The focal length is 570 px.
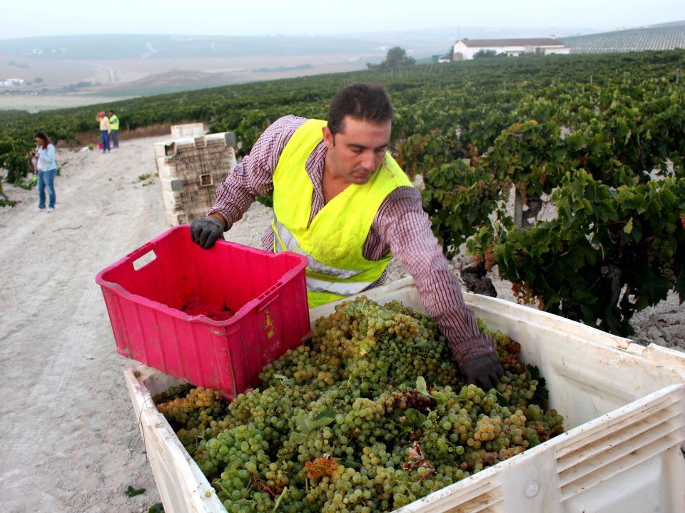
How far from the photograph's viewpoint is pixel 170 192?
308 inches

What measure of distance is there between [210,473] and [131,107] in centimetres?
3897

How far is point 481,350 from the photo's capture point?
188cm

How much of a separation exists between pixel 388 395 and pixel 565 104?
36.3 feet

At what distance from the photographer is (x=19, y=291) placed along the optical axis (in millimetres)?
6645

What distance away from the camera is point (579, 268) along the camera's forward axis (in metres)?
3.65

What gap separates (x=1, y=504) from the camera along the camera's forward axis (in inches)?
120

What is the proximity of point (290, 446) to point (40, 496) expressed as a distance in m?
2.24

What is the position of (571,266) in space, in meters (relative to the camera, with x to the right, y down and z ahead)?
(1.44, 0.06, 3.62)

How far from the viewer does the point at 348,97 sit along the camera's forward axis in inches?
87.1

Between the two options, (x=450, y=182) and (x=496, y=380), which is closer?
(x=496, y=380)

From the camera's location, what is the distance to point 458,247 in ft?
19.0

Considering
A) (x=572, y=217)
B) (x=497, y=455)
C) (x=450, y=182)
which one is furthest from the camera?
(x=450, y=182)

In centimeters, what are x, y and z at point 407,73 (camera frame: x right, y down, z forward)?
(647, -1815, 5709)

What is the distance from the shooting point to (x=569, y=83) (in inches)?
872

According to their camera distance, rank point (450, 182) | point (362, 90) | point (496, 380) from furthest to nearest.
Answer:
point (450, 182), point (362, 90), point (496, 380)

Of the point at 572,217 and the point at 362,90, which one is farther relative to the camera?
the point at 572,217

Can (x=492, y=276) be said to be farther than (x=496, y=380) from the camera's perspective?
Yes

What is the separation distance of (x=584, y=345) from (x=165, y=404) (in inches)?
53.6

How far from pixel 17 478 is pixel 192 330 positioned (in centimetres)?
223

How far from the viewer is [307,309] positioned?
2206mm

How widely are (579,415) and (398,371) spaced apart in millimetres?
617

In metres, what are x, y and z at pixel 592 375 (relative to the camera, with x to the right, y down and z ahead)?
(0.78, 0.37, 1.81)
